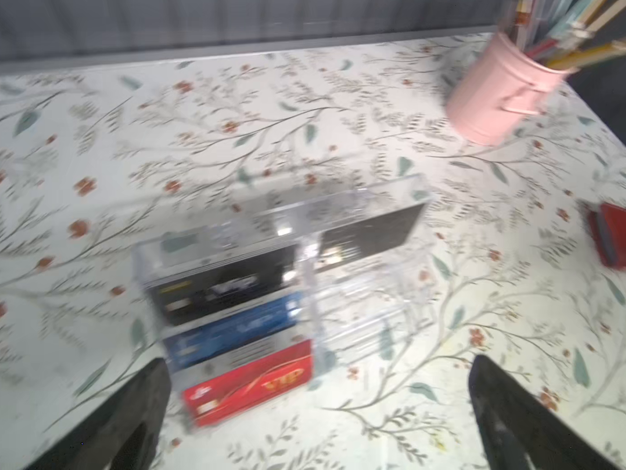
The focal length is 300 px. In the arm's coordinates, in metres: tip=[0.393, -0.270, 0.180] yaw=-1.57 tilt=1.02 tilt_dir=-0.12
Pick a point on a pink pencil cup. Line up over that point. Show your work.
Pink pencil cup: pixel (501, 90)
Where the gripper would land: (276, 389)
Gap right in the picture ≈ 0.233 m
Gap up in the picture ≈ 0.272 m
Picture right, in the arm's axes = (cos(yaw), sin(yaw)) = (cos(-1.57), sin(-1.57)) = (0.001, -1.000)
Picture up, in the arm's axes = (-sin(yaw), cos(yaw)) = (1.000, 0.001)
Move = gap right * picture right + gap up * picture up = 0.233 * (0.001, -1.000) + 0.272 * (1.000, 0.001) = (0.272, -0.233) m
Goal = tip + move = (0.393, -0.270) + (0.272, -0.233) = (0.665, -0.503) m
Length of the move = sqrt(0.272^2 + (-0.233)^2) = 0.358 m
Lined up to begin with (within 0.02 m)? 0.358 >= 0.02, so no
